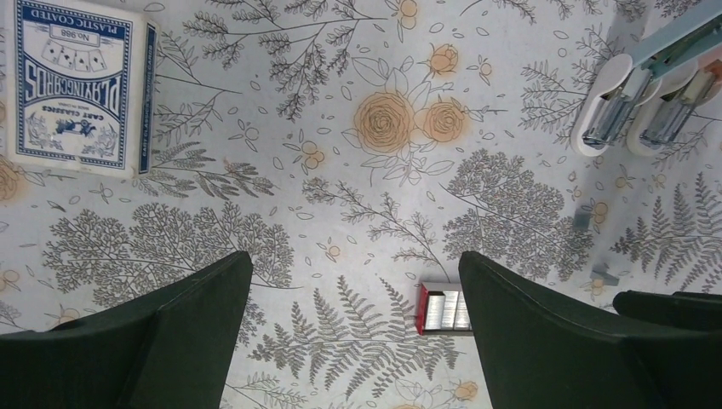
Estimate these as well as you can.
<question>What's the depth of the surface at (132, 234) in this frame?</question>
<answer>23.4 centimetres.</answer>
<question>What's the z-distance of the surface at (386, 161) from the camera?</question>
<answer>24.6 centimetres.</answer>
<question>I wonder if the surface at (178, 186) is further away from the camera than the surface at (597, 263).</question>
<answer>No.</answer>
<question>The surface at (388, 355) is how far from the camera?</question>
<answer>27.7 centimetres.</answer>
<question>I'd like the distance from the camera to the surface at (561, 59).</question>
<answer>24.7 centimetres.</answer>
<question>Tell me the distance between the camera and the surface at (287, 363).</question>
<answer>26.8 centimetres.</answer>
